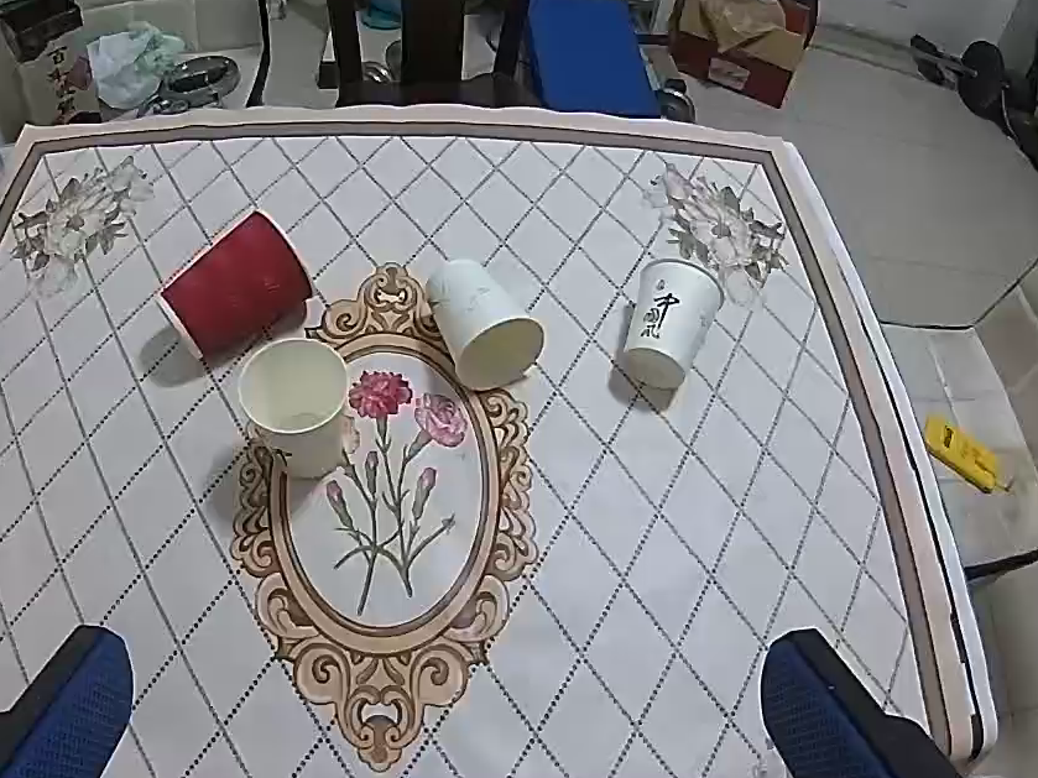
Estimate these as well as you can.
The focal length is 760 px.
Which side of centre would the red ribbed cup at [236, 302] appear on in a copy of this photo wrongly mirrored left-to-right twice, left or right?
left
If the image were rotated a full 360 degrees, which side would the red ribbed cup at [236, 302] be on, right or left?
left
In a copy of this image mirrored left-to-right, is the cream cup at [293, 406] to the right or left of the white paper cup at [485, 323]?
right
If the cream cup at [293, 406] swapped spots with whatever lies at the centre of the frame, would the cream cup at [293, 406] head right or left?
right
